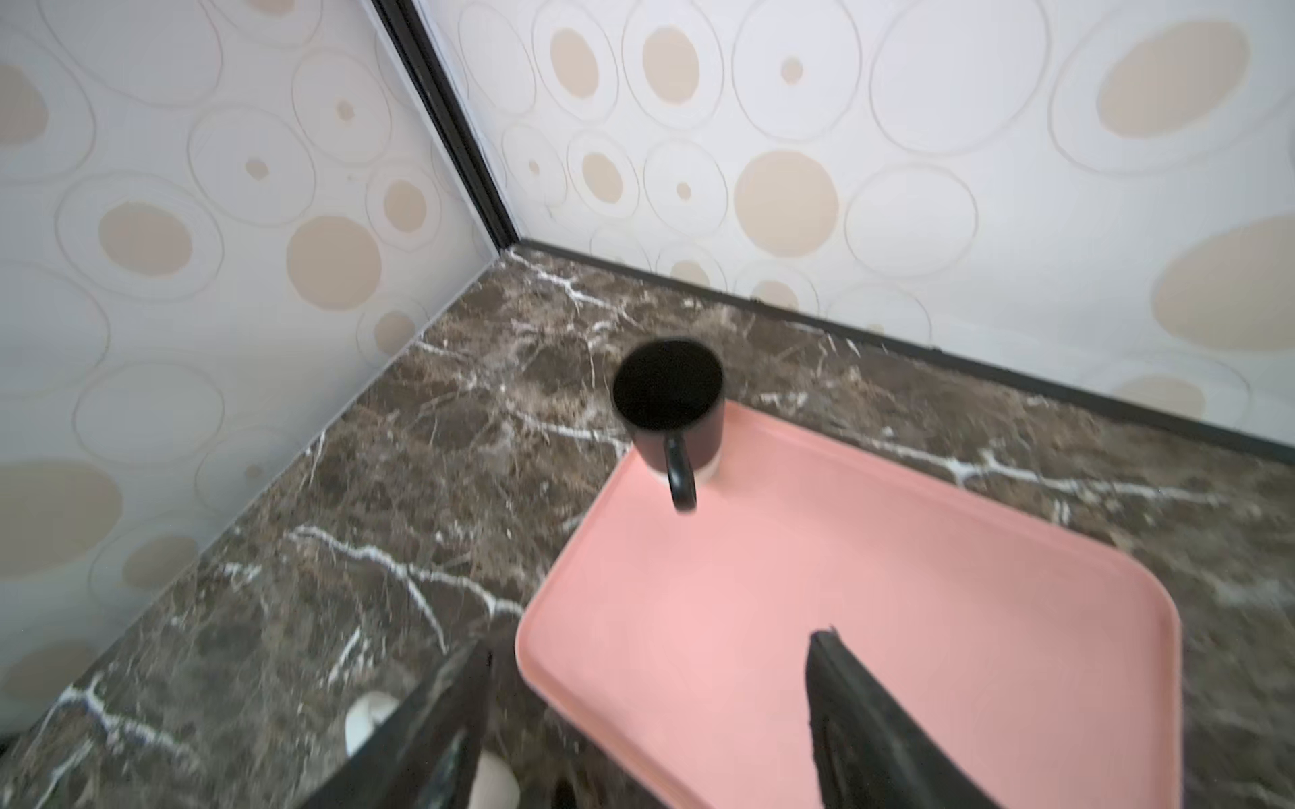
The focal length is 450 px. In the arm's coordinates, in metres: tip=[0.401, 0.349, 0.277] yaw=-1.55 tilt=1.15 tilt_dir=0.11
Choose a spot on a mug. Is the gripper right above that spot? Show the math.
Mug: at (668, 385)
Spot straight below the gripper: (723, 751)
Gap right in the picture ≈ -0.019 m
Gap up in the picture ≈ 0.231 m
Picture right, in the arm's axes = (cos(yaw), sin(yaw)) = (cos(-1.55), sin(-1.55)) = (0.021, -1.000)
Picture up, in the arm's axes = (-sin(yaw), cos(yaw)) = (1.000, 0.021)
Move = gap right × picture right + gap up × picture up = -0.019 × (0.021, -1.000) + 0.231 × (1.000, 0.021) = (0.231, 0.024) m
Target = tip + move = (0.401, 0.349) + (0.231, 0.024) = (0.632, 0.373) m
Length of the move = √(0.231² + 0.024²) = 0.232 m
Lined up (within 0.02 m)? 0.232 ≥ 0.02, so no
